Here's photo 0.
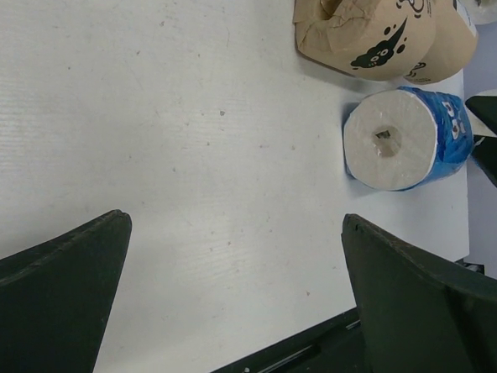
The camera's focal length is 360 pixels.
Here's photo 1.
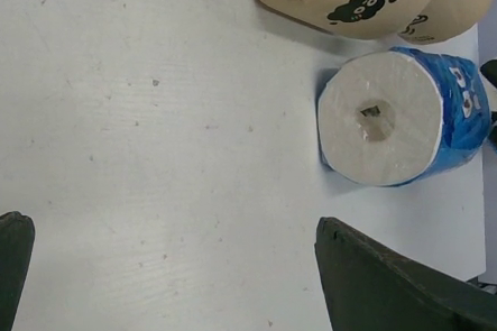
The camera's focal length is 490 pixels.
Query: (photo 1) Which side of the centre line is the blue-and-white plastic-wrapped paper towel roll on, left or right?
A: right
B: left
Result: A
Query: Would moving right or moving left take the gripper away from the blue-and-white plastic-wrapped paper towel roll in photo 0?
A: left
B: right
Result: A
